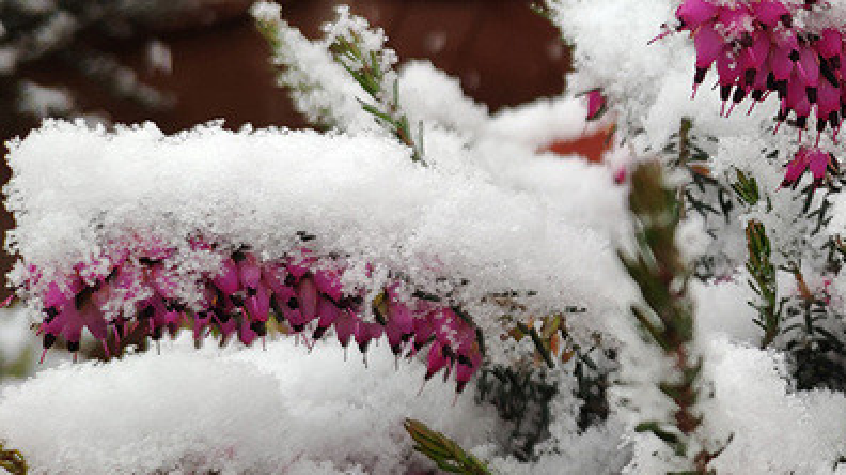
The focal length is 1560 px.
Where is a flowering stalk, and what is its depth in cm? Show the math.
Location: (244, 304)
Opposite edges: (22, 287), (475, 330)
Size in the image = √((475 - 22)² + (330 - 287)²) = 455 px
Actual size ≈ 8.0 cm
Distance = focal length · actual size / size in the image = 1560 · 8.0 / 455 = 27.4 cm
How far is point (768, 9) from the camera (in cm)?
24.6
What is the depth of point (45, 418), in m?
0.29
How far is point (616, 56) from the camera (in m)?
0.34
